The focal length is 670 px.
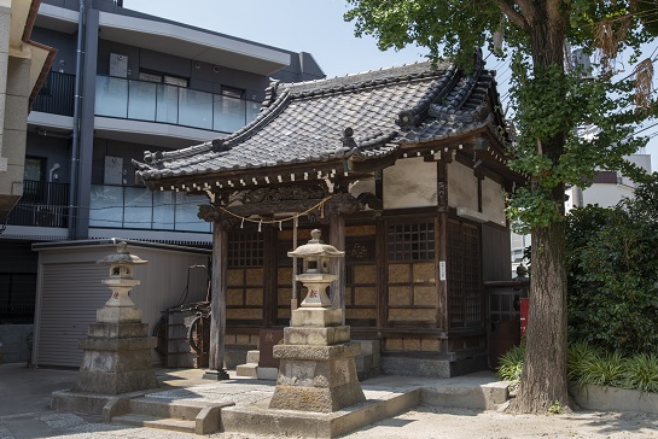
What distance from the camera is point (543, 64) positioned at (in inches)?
428

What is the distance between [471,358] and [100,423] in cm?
716

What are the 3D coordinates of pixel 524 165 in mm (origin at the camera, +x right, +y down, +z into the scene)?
(3085, -848, 10434)

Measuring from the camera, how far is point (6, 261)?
20.3 m

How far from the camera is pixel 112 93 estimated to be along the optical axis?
20.7 metres

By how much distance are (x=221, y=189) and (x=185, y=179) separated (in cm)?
77

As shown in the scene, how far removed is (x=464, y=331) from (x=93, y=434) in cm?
717

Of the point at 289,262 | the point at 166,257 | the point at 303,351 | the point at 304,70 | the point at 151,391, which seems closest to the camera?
the point at 303,351

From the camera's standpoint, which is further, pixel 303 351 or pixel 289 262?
pixel 289 262

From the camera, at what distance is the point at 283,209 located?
12805 millimetres

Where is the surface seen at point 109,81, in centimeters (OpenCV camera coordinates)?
(-678, -427, 2062)

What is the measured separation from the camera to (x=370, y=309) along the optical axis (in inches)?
530

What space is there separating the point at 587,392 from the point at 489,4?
6976 millimetres

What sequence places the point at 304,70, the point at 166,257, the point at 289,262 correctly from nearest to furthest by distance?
the point at 289,262 → the point at 166,257 → the point at 304,70

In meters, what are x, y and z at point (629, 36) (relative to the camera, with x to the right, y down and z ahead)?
(5.67, -3.45, 12.36)

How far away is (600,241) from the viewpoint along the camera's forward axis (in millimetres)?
11206

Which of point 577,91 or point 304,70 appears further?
point 304,70

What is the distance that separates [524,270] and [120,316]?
8003 mm

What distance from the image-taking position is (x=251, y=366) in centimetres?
1363

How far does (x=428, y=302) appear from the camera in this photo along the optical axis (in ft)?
42.2

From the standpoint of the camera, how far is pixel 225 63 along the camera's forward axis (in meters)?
24.6

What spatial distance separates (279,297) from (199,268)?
178 inches
